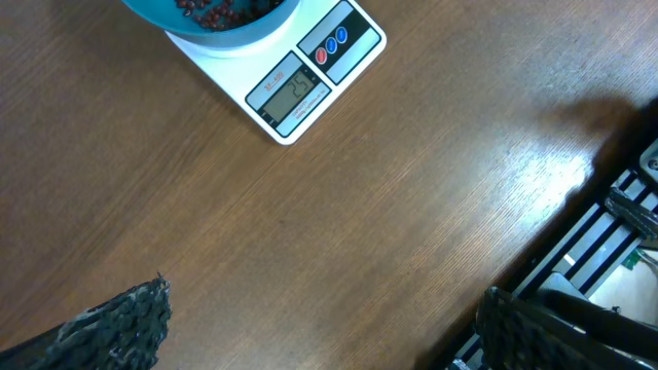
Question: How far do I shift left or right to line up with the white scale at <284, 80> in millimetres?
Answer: left: 44 mm

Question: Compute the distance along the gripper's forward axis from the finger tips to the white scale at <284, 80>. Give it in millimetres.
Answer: 266 mm

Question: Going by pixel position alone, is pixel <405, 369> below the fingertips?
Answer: yes

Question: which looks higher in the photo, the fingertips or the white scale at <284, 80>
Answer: the white scale at <284, 80>

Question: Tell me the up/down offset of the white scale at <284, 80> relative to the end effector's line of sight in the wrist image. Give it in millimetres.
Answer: up: 21 mm

